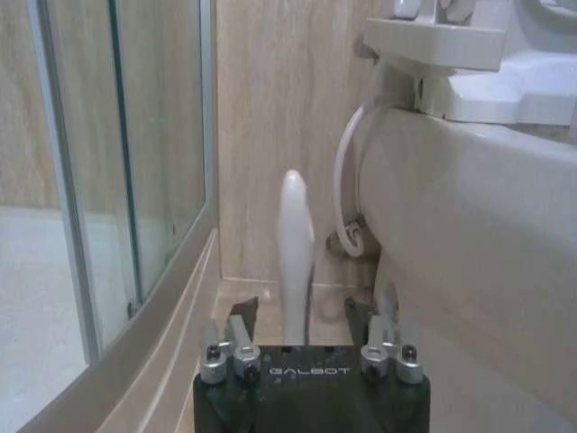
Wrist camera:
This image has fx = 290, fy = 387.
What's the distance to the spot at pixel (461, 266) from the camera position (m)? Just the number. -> 0.363
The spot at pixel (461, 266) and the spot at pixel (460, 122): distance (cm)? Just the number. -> 14.5
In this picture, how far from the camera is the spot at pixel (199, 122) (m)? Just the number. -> 0.706
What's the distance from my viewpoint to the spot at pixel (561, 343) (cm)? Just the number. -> 26.8
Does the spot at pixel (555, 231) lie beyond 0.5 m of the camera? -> no
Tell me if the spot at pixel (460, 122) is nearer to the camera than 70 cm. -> yes
